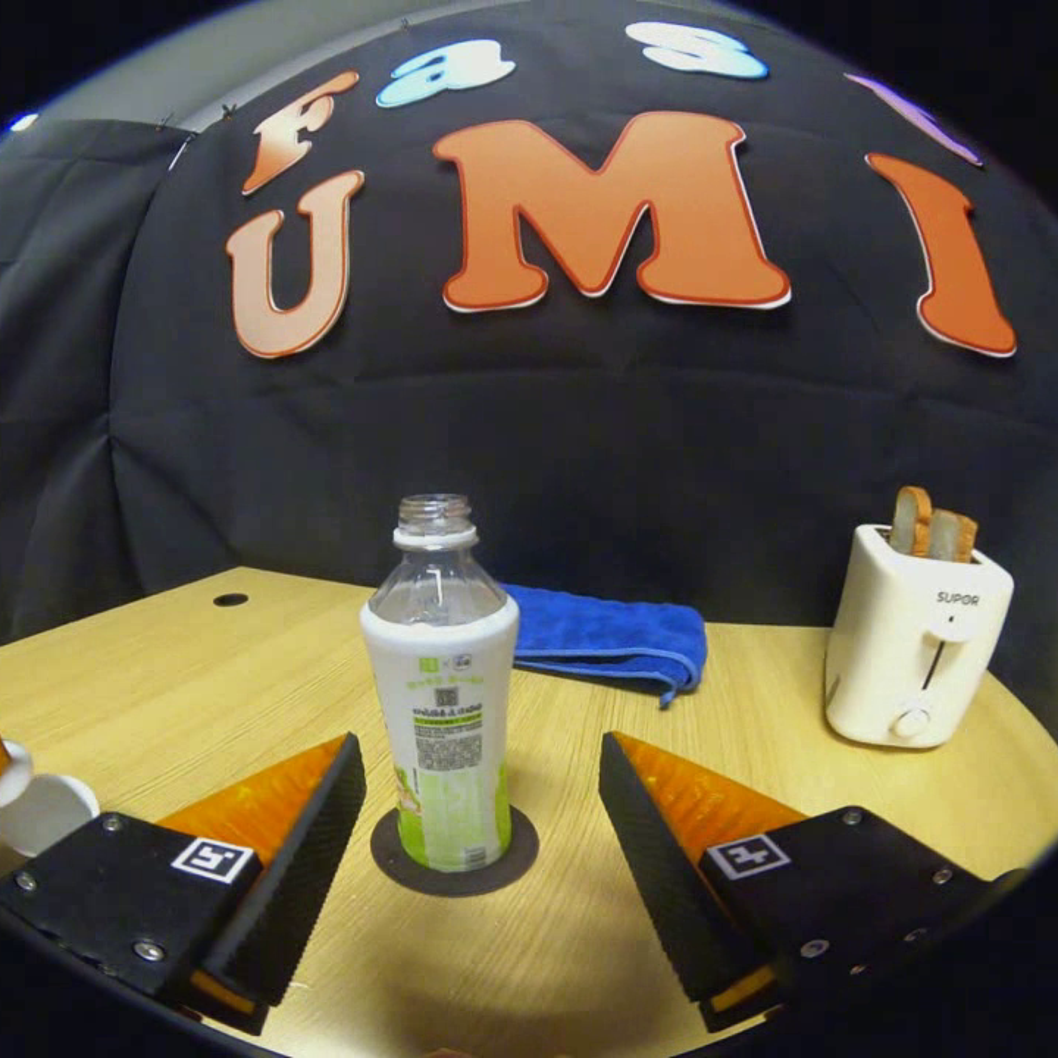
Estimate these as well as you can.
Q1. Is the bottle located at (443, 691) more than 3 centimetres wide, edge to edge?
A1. yes

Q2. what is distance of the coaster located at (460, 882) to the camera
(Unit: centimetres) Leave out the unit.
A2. 19

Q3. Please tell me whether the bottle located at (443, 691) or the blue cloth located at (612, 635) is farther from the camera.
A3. blue cloth

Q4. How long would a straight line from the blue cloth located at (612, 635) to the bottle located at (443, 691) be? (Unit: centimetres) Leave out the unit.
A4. 29

